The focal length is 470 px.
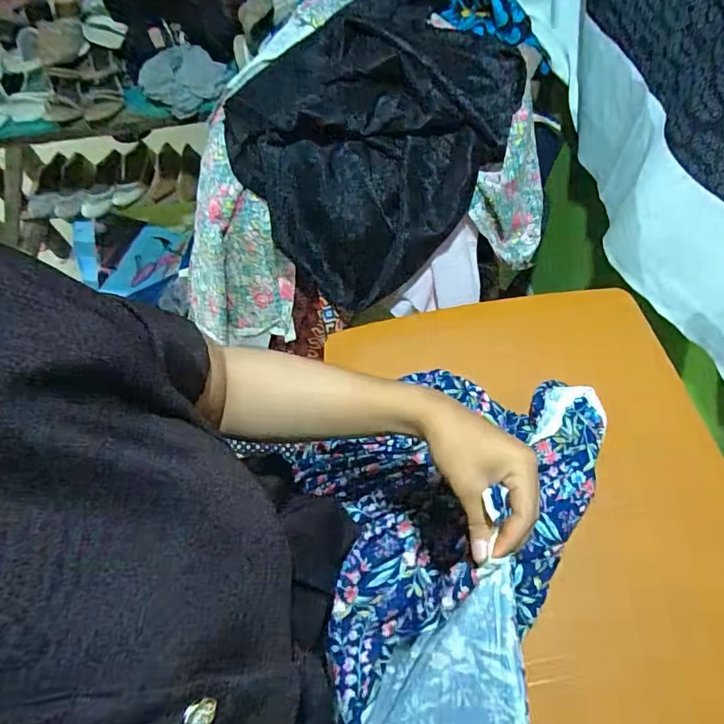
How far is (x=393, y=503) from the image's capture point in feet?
1.773

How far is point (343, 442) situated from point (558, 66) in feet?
3.136

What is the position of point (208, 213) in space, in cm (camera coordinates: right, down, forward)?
(-25.9, -25.9, 82.0)

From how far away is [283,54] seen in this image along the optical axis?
0.740 meters

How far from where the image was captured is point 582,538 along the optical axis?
22.88 inches

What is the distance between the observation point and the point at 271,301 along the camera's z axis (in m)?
0.903

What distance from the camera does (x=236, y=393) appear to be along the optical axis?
1.250ft

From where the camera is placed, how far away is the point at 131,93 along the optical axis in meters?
1.084

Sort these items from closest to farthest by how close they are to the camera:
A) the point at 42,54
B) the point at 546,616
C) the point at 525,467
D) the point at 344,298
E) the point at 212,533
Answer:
the point at 212,533 < the point at 525,467 < the point at 546,616 < the point at 344,298 < the point at 42,54

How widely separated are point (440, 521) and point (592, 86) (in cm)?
89.0

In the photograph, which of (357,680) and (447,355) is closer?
(357,680)

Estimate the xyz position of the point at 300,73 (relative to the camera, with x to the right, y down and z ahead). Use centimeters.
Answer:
(-9.6, -46.6, 73.3)

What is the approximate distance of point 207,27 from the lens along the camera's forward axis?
3.651 feet

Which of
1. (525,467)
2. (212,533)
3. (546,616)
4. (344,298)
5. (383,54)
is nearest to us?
(212,533)

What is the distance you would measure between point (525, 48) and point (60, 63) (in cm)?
102.6

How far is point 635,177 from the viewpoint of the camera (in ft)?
2.454

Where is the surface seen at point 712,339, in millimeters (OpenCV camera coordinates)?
(522, -34, 643)

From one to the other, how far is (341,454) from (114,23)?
3.787ft

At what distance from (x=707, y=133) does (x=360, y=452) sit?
58.8 centimetres

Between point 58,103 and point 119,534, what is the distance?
1226mm

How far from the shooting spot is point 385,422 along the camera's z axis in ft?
1.223

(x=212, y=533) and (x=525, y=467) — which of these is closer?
(x=212, y=533)

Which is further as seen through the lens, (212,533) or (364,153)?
(364,153)
